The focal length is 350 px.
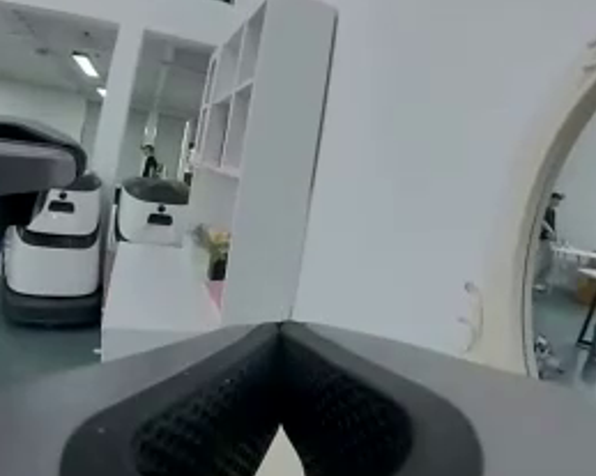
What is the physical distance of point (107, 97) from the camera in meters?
2.737

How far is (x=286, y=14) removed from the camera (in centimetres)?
106.6

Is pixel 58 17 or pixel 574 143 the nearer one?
pixel 574 143

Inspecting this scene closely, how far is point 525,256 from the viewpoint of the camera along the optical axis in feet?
1.583

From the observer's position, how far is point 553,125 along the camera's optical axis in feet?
1.355

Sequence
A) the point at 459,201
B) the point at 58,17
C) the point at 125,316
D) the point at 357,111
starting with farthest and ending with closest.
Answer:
the point at 58,17 → the point at 125,316 → the point at 357,111 → the point at 459,201

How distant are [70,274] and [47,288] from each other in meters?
0.189

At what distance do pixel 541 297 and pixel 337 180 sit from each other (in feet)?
2.087

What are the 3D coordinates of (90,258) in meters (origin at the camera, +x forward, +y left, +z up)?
(2.404, 1.526, -0.213)

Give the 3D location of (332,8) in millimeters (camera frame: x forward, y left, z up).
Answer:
(1037, -131, 795)

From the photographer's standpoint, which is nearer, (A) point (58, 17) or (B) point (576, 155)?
(B) point (576, 155)

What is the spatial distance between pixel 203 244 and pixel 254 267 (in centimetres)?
52.0

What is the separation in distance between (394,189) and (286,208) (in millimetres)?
562

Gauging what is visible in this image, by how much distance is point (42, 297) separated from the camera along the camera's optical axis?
7.103ft

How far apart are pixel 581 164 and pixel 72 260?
2.732 meters

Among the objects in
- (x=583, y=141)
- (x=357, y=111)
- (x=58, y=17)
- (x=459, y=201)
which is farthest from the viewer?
(x=58, y=17)

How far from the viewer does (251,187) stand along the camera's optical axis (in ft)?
3.872

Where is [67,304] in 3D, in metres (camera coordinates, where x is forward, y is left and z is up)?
(2.277, 1.623, -0.550)

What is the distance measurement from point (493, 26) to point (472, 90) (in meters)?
0.120

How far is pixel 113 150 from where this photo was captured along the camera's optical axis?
9.421 feet

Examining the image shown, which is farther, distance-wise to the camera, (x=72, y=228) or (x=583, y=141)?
(x=72, y=228)

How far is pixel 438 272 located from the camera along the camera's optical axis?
619mm

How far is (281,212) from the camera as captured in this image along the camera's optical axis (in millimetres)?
1244
